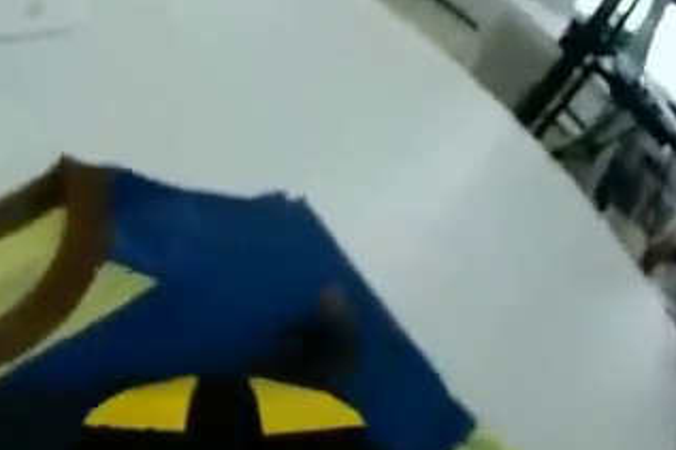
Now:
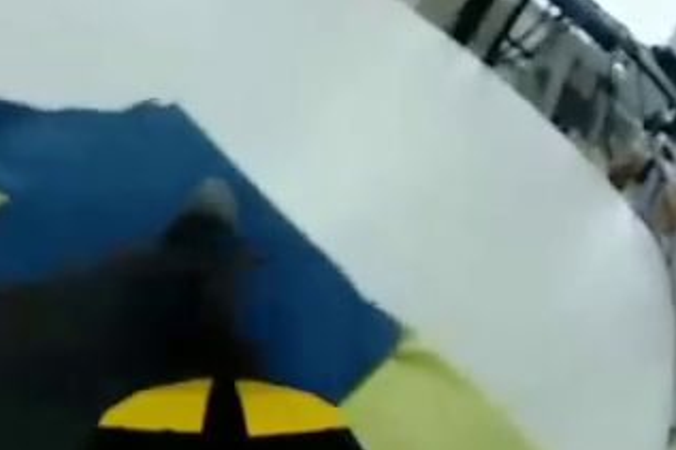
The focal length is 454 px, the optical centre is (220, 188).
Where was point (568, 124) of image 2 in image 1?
[610, 197]
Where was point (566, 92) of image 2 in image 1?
[612, 166]
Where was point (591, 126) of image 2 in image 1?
[634, 204]
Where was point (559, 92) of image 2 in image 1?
[607, 166]
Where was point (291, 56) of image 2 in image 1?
[391, 147]
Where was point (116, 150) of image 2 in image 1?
[251, 242]
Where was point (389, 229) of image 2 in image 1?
[466, 329]
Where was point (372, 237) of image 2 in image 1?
[453, 337]
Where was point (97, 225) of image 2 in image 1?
[239, 317]
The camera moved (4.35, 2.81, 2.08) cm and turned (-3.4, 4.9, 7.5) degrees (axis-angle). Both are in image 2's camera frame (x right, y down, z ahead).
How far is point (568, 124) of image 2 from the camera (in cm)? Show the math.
Match in image 1: (610, 197)
Lens distortion: too large to triangulate
Depth by eye ≈ 157.4 cm
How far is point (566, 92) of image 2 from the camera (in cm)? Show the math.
Match in image 1: (612, 166)
Lens distortion: too large to triangulate
Depth by eye ≈ 151.8 cm
